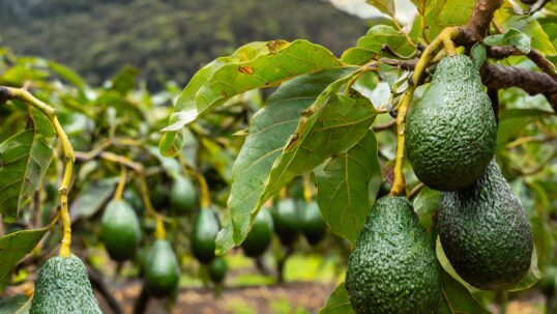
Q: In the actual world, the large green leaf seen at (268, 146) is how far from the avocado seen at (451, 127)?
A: Just about 18.2 cm.
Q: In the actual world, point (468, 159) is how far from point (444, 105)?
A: I'd say 4.8 cm.
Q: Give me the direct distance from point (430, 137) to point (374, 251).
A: Just about 10.2 cm.
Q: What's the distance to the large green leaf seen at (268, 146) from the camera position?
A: The depth is 92.6 cm.
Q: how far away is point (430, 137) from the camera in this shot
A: 81.9 cm.
